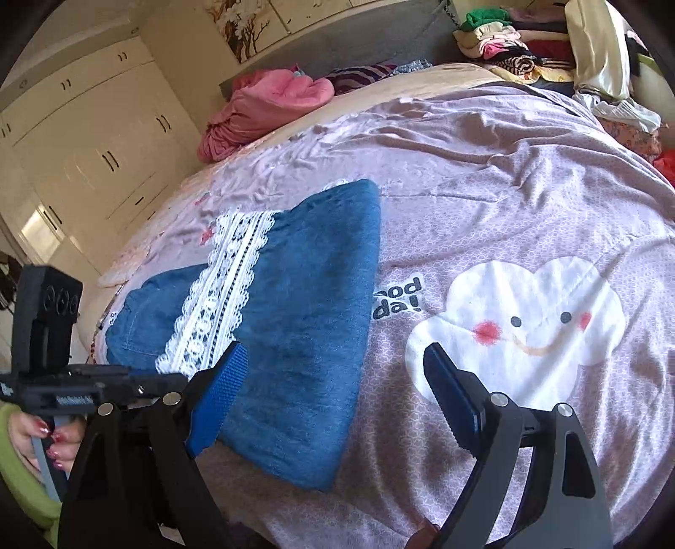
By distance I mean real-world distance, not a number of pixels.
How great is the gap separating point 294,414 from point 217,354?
9.2 centimetres

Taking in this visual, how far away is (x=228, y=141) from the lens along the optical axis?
1.397m

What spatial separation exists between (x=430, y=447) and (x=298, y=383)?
76 mm

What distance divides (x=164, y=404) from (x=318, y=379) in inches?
3.11

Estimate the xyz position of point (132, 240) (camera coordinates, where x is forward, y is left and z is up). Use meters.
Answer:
(1.078, 1.097, 0.205)

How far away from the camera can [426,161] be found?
0.277 metres

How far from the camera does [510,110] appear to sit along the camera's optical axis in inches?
11.51

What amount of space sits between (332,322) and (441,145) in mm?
287

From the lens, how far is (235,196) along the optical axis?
1.471ft

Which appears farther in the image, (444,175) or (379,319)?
(444,175)

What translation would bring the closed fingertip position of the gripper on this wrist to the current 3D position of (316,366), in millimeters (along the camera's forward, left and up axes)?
(2, 11, -10)

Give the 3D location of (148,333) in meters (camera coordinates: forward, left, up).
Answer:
(0.231, 0.209, -0.063)

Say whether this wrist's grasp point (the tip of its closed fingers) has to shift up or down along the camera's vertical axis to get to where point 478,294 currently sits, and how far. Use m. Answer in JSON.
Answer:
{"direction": "up", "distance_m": 0.026}

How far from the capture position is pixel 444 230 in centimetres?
18.0

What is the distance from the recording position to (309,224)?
0.219 m

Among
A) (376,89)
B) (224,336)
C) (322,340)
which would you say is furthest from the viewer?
(376,89)

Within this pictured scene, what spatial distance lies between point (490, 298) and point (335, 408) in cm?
10.8

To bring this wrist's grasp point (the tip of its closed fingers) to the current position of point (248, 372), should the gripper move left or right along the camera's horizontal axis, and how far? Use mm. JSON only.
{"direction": "left", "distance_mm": 57}

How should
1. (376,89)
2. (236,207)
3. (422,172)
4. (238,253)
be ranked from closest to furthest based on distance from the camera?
(238,253) → (422,172) → (236,207) → (376,89)

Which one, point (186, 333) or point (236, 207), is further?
point (236, 207)

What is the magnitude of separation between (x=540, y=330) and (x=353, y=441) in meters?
0.117

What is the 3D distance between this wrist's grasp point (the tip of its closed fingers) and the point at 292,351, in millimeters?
32

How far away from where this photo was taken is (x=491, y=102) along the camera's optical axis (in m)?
0.326

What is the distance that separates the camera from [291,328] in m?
0.160

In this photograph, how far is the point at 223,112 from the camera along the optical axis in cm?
131.7

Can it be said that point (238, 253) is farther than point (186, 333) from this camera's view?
Yes

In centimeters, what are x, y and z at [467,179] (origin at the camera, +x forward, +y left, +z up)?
(20.9, -12.5, 9.3)
